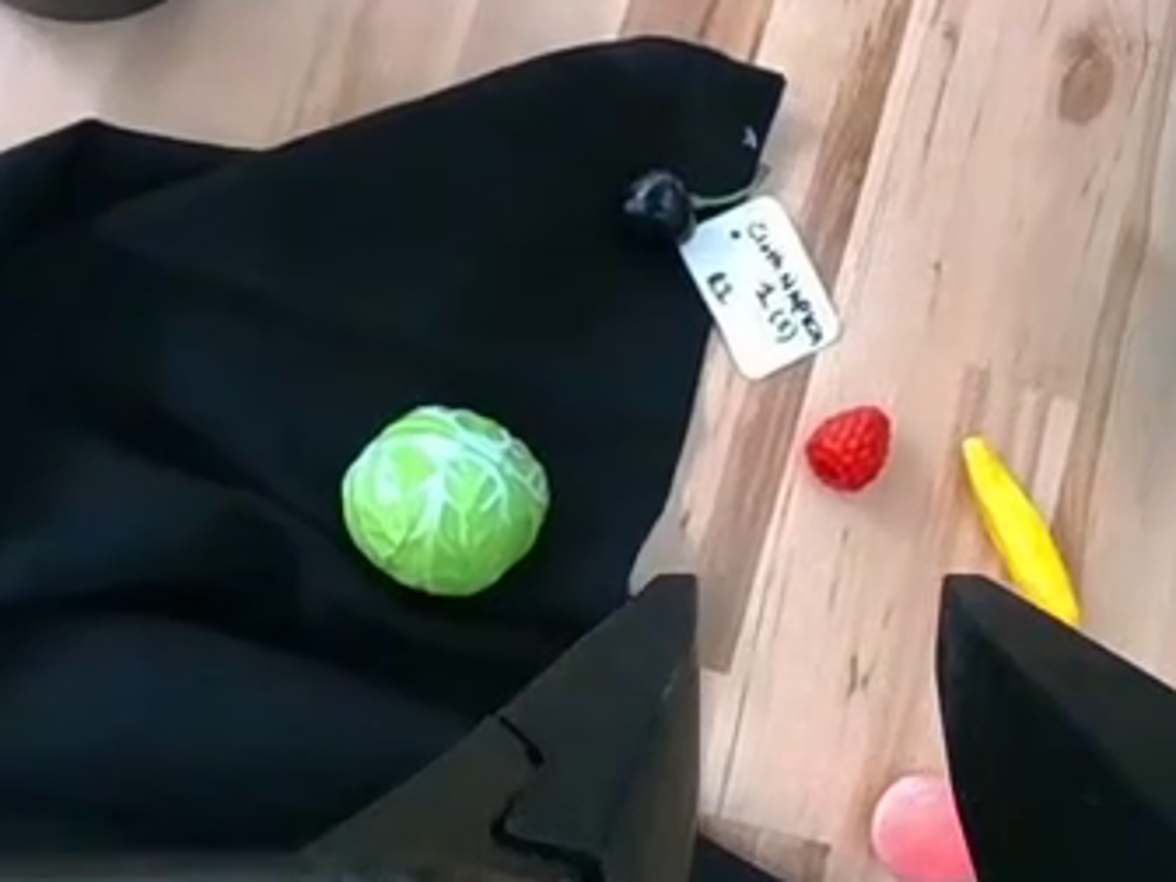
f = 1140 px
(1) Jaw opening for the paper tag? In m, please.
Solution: About 0.034 m.
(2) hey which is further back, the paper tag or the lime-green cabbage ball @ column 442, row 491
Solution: The paper tag.
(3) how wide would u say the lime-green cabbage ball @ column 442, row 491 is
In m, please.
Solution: About 0.048 m.
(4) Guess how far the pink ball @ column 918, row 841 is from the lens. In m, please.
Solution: About 0.324 m.
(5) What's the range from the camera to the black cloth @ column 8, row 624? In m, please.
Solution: About 0.264 m.
